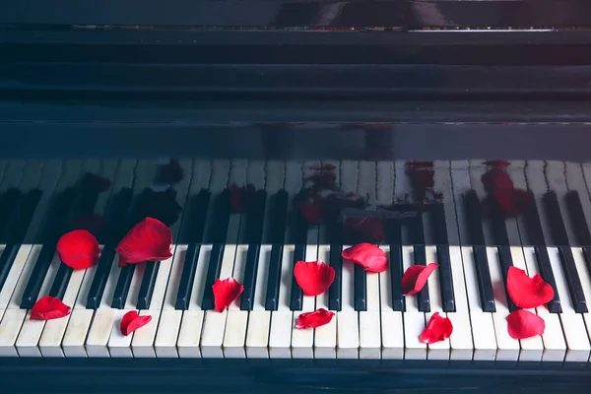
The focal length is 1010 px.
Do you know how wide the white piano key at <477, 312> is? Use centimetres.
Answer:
2.1cm.
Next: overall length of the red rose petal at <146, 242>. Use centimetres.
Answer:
6.3cm.
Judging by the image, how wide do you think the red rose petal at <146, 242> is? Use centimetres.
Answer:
4.4cm.
